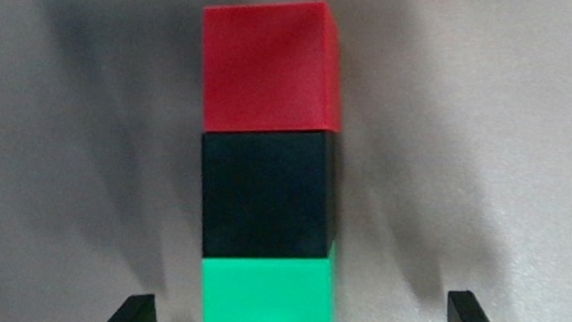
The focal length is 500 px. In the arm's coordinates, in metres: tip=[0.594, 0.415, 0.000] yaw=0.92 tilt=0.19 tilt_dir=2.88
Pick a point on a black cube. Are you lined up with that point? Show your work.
Black cube: pixel (267, 193)
Where the gripper would land: (302, 300)
Gap right in the image ≈ -0.004 m
Gap up in the image ≈ 0.038 m
Image right, in the arm's axes = (cos(yaw), sin(yaw)) = (cos(0.92), sin(0.92)) = (0.606, 0.796)
Image up, in the arm's axes = (-sin(yaw), cos(yaw)) = (-0.796, 0.606)
Move = gap right * image right + gap up * image up = -0.004 * (0.606, 0.796) + 0.038 * (-0.796, 0.606) = (-0.033, 0.020) m
Target = tip + move = (0.594, 0.415) + (-0.033, 0.020) = (0.561, 0.435) m
Length of the move = sqrt((-0.033)^2 + 0.020^2) = 0.039 m
Lined up (within 0.02 m)? 0.039 >= 0.02, so no
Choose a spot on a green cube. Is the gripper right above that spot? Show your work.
Green cube: pixel (267, 321)
Where the gripper would land: (302, 300)
Gap right in the image ≈ -0.004 m
Gap up in the image ≈ 0.006 m, ignoring height (the point only appears below the landing spot because of the viewpoint)
Image right, in the arm's axes = (cos(yaw), sin(yaw)) = (cos(0.92), sin(0.92)) = (0.606, 0.796)
Image up, in the arm's axes = (-sin(yaw), cos(yaw)) = (-0.796, 0.606)
Move = gap right * image right + gap up * image up = -0.004 * (0.606, 0.796) + 0.006 * (-0.796, 0.606) = (-0.007, 0.000) m
Target = tip + move = (0.594, 0.415) + (-0.007, 0.000) = (0.587, 0.415) m
Length of the move = sqrt((-0.007)^2 + 0.000^2) = 0.007 m
Lined up (within 0.02 m)? 0.007 < 0.02, so yes
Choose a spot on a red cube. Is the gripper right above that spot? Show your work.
Red cube: pixel (270, 65)
Where the gripper would land: (302, 300)
Gap right in the image ≈ -0.003 m
Gap up in the image ≈ 0.072 m
Image right, in the arm's axes = (cos(yaw), sin(yaw)) = (cos(0.92), sin(0.92)) = (0.606, 0.796)
Image up, in the arm's axes = (-sin(yaw), cos(yaw)) = (-0.796, 0.606)
Move = gap right * image right + gap up * image up = -0.003 * (0.606, 0.796) + 0.072 * (-0.796, 0.606) = (-0.059, 0.041) m
Target = tip + move = (0.594, 0.415) + (-0.059, 0.041) = (0.535, 0.456) m
Length of the move = sqrt((-0.059)^2 + 0.041^2) = 0.072 m
Lined up (within 0.02 m)? 0.072 >= 0.02, so no
